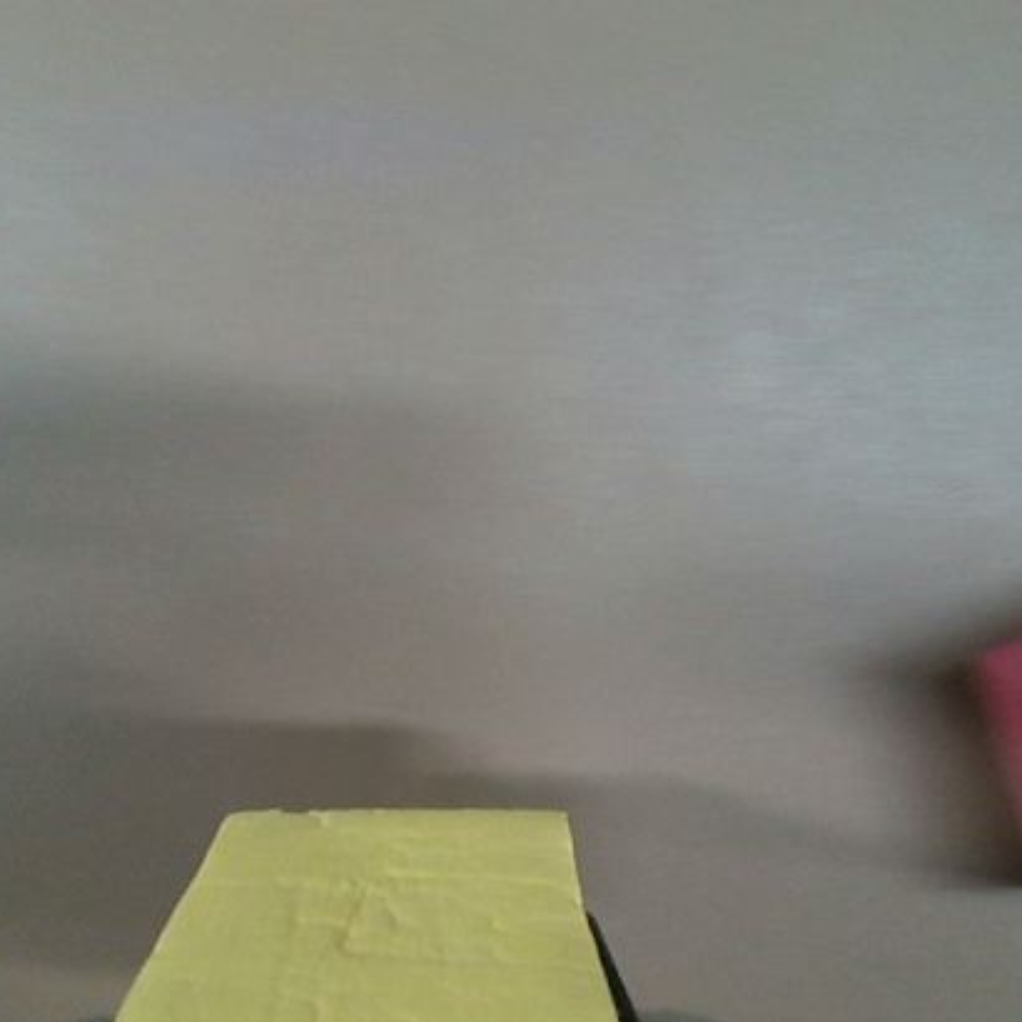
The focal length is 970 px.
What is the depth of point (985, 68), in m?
0.184
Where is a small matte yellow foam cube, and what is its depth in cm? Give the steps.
Location: (367, 1008)
Edges: (125, 1003), (611, 1003)
Size in the image = 611 - 125 = 486 px
Actual size ≈ 5.7 cm
Distance = focal length * actual size / size in the image = 970 * 5.7 / 486 = 11.4 cm
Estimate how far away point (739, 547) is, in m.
0.204
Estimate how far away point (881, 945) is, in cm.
22.3
